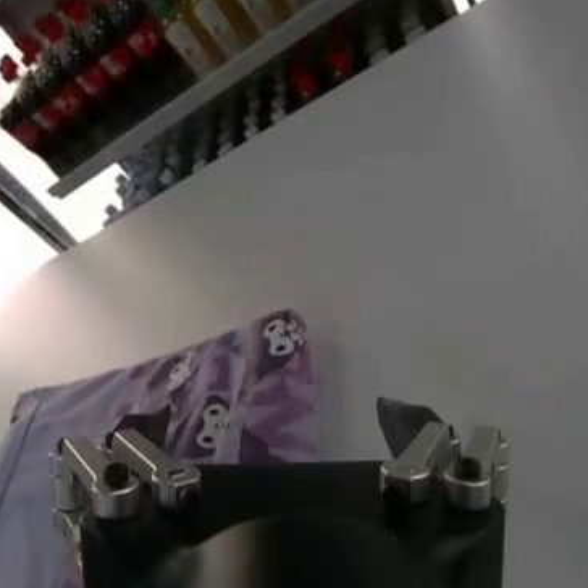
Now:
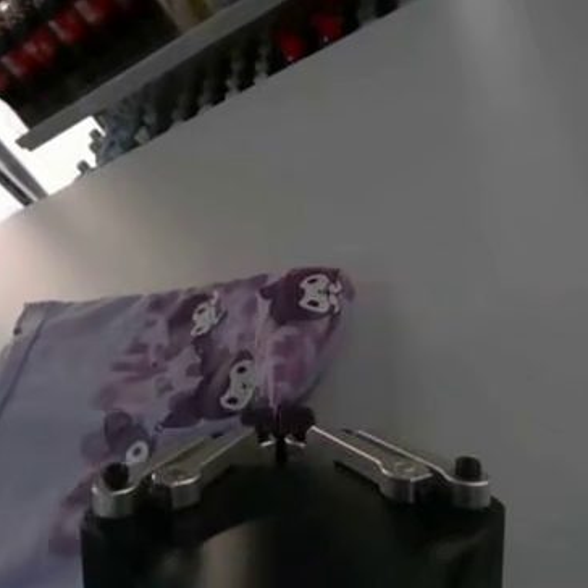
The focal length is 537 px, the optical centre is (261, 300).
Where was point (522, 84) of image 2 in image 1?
[538, 102]
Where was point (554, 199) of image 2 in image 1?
[579, 204]
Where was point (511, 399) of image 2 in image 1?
[556, 389]
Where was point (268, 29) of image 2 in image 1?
[282, 69]
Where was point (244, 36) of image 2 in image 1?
[259, 76]
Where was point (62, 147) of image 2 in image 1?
[90, 193]
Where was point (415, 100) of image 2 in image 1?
[437, 124]
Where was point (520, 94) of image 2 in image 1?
[537, 111]
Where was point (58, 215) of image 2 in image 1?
[100, 255]
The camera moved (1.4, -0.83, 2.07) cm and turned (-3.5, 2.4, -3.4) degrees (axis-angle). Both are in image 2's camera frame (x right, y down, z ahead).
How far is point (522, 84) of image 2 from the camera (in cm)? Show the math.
Match in image 1: (538, 102)
Lens distortion: small
With the camera's turn undone = (538, 102) rotated by (3.5, -2.4, 3.4) degrees = (528, 85)
Parallax in x = 528 - 522 = 6 px, too small to triangulate
Depth by eye ≈ 30.4 cm
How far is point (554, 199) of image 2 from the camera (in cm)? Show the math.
Match in image 1: (579, 204)
Lens distortion: small
With the camera's turn undone = (579, 204) rotated by (3.5, -2.4, 3.4) degrees = (559, 191)
Parallax in y = 191 - 199 = -8 px, too small to triangulate
Depth by eye ≈ 24.7 cm
